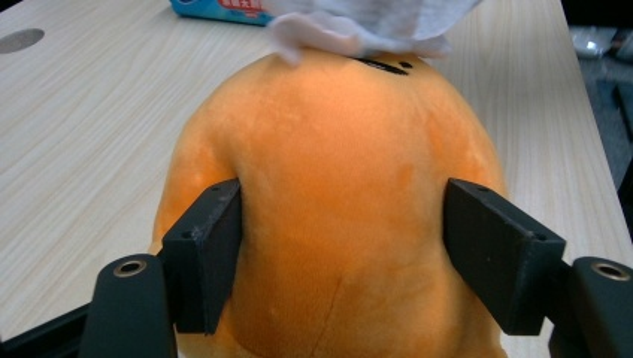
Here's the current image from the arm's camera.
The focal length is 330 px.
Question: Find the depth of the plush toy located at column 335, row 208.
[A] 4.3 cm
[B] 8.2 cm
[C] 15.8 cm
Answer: [B]

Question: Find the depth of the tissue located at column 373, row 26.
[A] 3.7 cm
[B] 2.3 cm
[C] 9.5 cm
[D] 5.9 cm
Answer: [C]

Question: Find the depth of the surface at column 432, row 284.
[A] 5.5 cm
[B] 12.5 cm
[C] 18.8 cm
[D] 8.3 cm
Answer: [D]

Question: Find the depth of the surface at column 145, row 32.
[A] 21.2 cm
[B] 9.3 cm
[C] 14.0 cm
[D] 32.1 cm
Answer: [D]

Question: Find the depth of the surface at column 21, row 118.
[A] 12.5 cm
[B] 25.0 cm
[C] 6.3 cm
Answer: [B]

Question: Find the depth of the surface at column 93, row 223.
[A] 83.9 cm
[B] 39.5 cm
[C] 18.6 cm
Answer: [C]

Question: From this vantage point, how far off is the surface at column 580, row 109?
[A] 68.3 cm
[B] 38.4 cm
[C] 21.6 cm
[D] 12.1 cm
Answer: [C]

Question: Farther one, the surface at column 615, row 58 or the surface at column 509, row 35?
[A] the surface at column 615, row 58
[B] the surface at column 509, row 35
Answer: [A]

